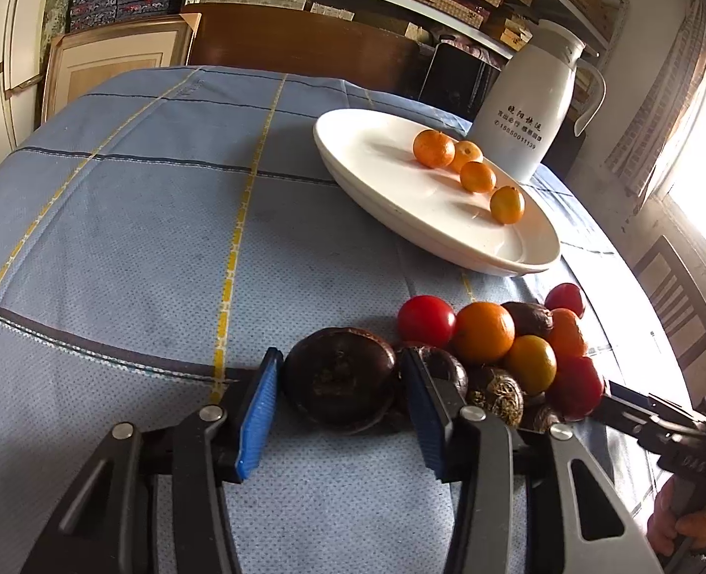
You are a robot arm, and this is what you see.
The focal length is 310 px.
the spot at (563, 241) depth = 0.35m
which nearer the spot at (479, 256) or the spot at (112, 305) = the spot at (112, 305)
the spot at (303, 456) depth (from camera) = 0.11m
